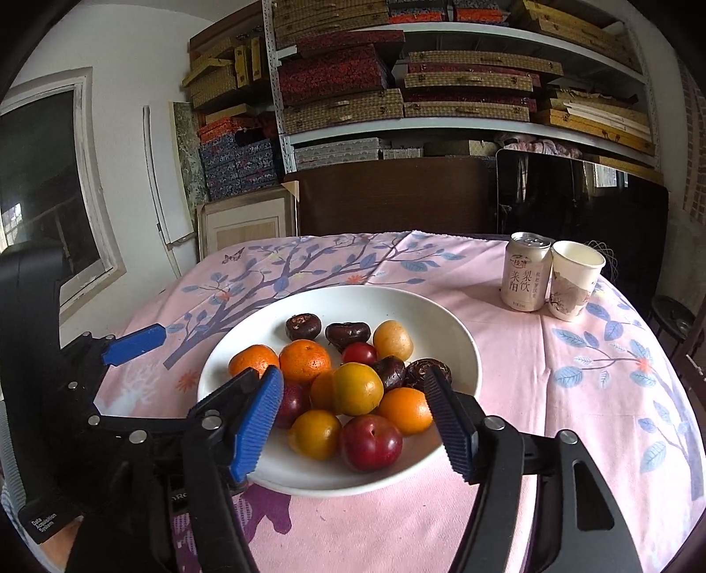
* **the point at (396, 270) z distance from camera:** 17.0in
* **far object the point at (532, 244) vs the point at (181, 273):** The point at (181, 273)
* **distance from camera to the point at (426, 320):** 11.2in
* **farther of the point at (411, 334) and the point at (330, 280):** The point at (330, 280)
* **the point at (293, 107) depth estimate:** 37.9in
